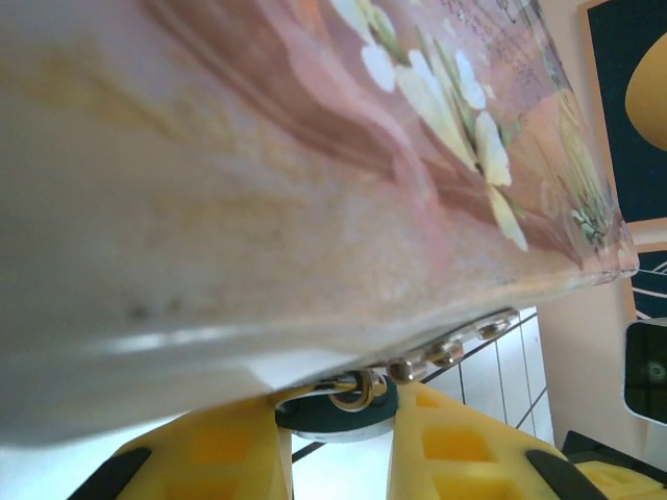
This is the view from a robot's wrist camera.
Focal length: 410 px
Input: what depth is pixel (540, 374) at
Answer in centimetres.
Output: 54.0 cm.
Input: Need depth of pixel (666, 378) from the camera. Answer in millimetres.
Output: 170 mm.
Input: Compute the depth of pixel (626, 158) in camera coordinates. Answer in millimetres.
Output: 552 mm.
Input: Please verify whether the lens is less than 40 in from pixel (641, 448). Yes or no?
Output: Yes.
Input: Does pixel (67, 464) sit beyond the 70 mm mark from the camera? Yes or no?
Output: Yes.
